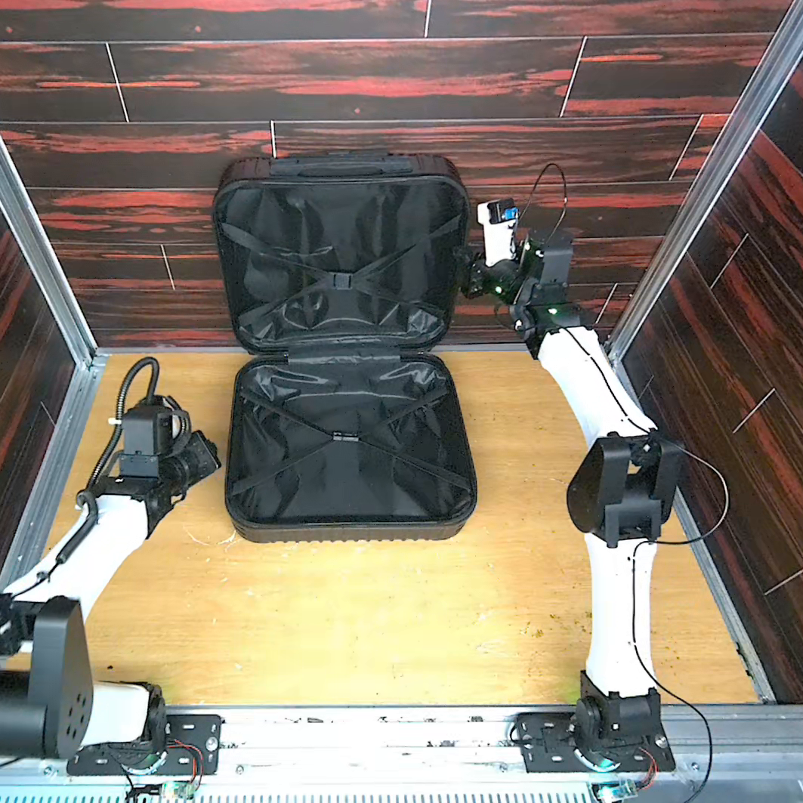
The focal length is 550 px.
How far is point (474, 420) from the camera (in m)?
1.104
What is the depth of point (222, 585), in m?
0.899
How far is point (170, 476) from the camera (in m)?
0.731
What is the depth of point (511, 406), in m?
1.130
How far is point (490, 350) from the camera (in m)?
1.205
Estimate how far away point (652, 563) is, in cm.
63.6
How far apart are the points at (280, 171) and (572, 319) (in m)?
0.485
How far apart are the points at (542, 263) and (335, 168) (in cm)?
34.0
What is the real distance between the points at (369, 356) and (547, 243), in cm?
42.3
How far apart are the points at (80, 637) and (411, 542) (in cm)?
58.1
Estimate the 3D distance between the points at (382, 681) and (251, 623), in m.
0.214
